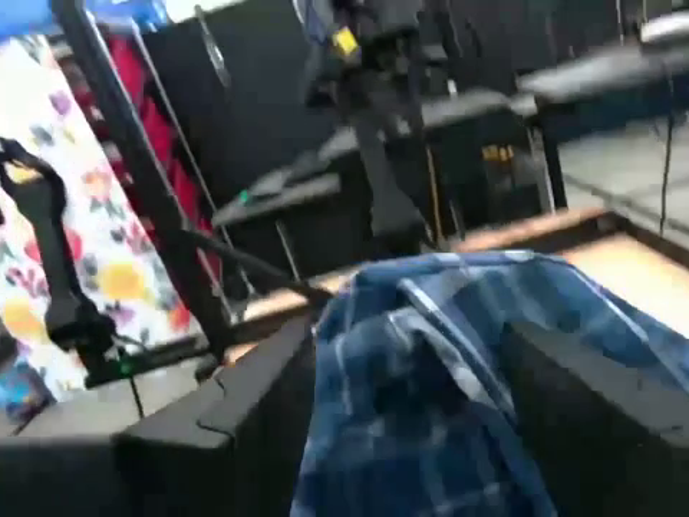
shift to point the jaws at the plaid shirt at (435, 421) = Right by 0.5 cm; down by 1.8 cm
